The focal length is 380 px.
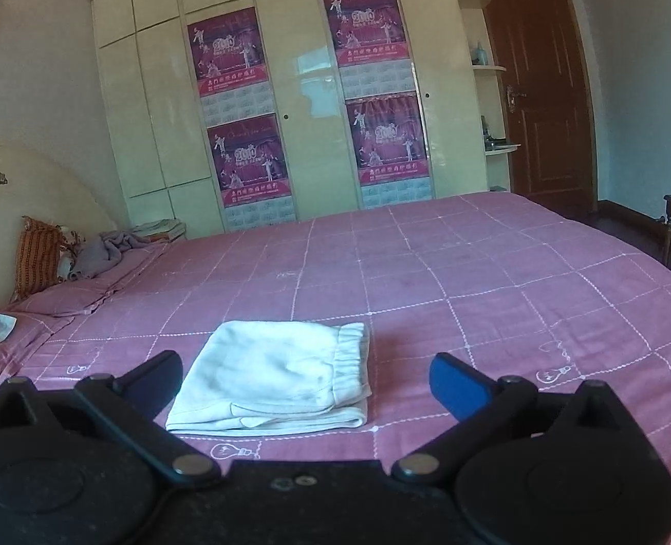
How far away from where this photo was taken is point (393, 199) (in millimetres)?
2088

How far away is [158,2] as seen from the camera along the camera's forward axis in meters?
1.616

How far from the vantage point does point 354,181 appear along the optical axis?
205.1cm

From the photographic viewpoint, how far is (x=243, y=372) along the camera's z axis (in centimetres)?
57.7

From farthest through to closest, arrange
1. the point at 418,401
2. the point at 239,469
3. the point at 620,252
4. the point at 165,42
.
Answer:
the point at 165,42 > the point at 620,252 > the point at 418,401 > the point at 239,469

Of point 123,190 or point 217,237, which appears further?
point 123,190

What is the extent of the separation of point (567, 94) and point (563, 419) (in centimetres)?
313.8

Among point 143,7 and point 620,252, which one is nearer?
point 620,252

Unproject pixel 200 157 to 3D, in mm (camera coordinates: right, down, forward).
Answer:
(-749, -643, 1982)

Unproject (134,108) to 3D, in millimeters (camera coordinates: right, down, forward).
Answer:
(-1148, -950, 1852)

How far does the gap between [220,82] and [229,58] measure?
148 millimetres

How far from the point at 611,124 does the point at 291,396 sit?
314.1 cm

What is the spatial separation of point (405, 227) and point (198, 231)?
1370mm

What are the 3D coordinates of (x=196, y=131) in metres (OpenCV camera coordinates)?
(-0.764, -0.782, 1.928)

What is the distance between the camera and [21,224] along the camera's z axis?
112.1 centimetres

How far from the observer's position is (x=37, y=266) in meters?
1.099

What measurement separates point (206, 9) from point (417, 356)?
207.7cm

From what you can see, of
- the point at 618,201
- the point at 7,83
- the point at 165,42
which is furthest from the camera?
the point at 618,201

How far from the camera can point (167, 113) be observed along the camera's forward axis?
6.159 ft

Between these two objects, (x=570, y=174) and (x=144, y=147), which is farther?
(x=570, y=174)

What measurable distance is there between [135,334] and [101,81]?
185.5 centimetres

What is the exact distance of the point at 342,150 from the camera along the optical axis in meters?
1.991

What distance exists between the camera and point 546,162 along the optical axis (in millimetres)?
2489
